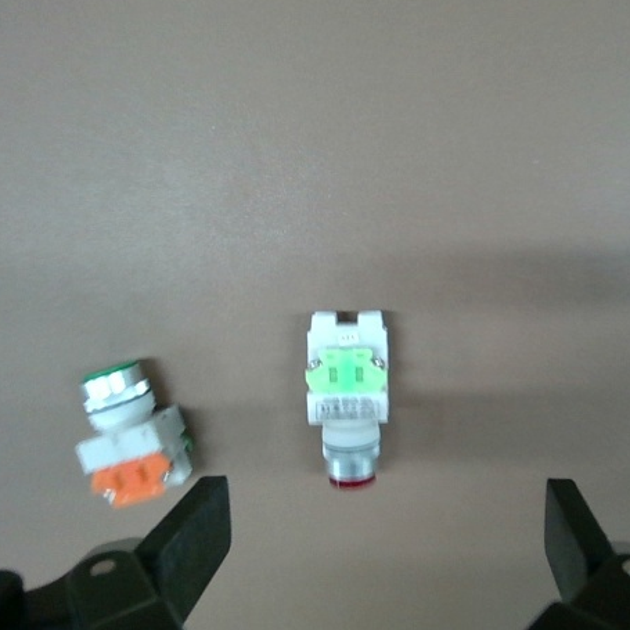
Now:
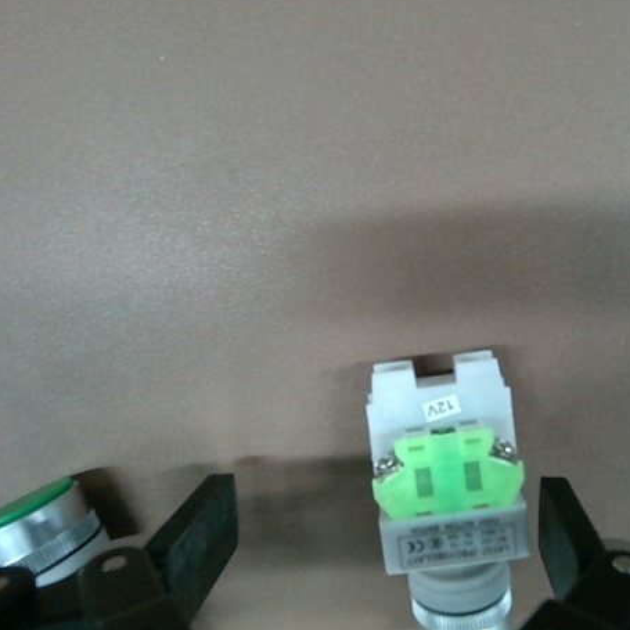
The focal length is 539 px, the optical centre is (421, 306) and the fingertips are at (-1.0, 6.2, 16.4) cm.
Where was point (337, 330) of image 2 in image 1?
[297, 292]
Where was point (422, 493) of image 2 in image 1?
[331, 380]
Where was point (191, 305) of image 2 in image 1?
[215, 268]
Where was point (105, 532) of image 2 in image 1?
[152, 393]
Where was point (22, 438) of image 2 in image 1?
[108, 334]
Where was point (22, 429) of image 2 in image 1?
[108, 330]
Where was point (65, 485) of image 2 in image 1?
[132, 363]
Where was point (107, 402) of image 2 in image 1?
[159, 319]
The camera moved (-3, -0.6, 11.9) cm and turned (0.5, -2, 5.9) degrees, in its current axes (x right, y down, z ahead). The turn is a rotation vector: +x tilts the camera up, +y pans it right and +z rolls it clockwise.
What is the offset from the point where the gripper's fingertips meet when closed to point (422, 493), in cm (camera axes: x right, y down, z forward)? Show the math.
In image 1: (331, 380)
Lens distortion: small
With the camera's turn undone = (331, 380) rotated by (-0.5, 2, -5.9) degrees = (358, 392)
Parallax in y = 392 - 493 = -101 px
Pixels from centre = 392 - 306 = 86 px
Depth = (focal length * move down - pixels from centre * move ahead) / parallax = (539 * (-0.6) - 86 * 11.9) / (-101) = (-323.4 - 1023.4) / (-101) = -1346.8 / (-101) = 13.3 cm
Right of the camera = (x - centre x) * depth / focal length = (422 - 421) * 13.3 / 539 = 0.0 cm
Down from the camera = (y - centre y) * depth / focal length = (493 - 306) * 13.3 / 539 = 4.6 cm
Offset = (right, down, depth) - fingertips = (0.0, 4.6, 13.3) - (-1.0, 6.2, 16.4) = (1.0, -1.6, -3.1) cm
Would closing now pinch that exact spot? no
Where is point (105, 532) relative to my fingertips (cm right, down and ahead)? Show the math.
In image 1: (152, 393)
Lens distortion: small
With the camera's turn undone = (152, 393) rotated by (-0.5, 2, -5.9) degrees = (185, 422)
Parallax in y = 422 - 532 = -110 px
Pixels from centre = 422 - 306 = 116 px
Depth = (focal length * move down - pixels from centre * move ahead) / parallax = (539 * (-0.6) - 116 * 11.9) / (-110) = (-323.4 - 1380.4) / (-110) = -1703.8 / (-110) = 15.5 cm
Right of the camera ≈ -9.2 cm
Down from the camera ≈ 6.6 cm
Offset = (right, down, depth) - fingertips = (-9.2, 6.6, 15.5) - (-1.0, 6.2, 16.4) = (-8.2, 0.4, -0.9) cm
Would closing now pinch that exact spot? no
